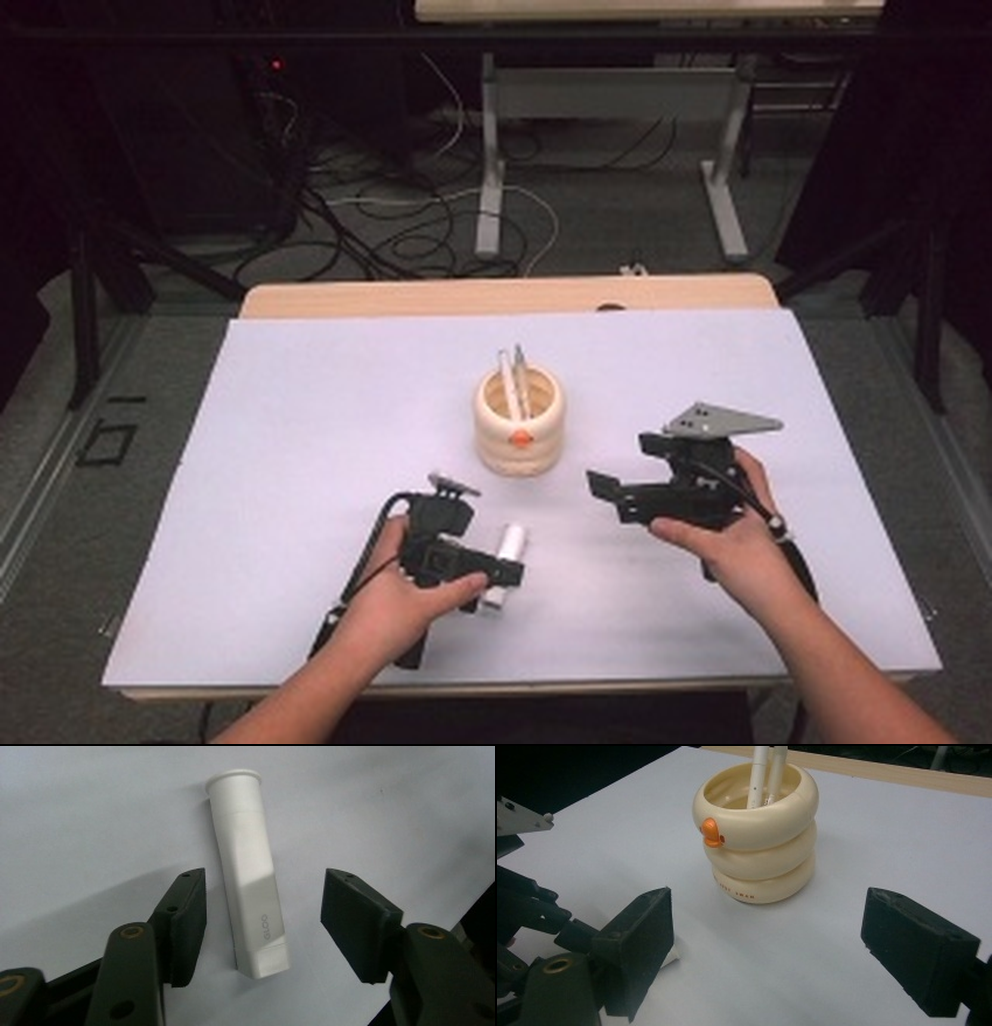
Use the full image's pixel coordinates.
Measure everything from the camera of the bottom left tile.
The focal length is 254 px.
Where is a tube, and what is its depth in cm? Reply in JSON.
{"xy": [251, 886], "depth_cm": 10.9}
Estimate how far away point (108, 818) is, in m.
0.108
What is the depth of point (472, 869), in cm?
22.7
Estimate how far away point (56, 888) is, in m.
0.097
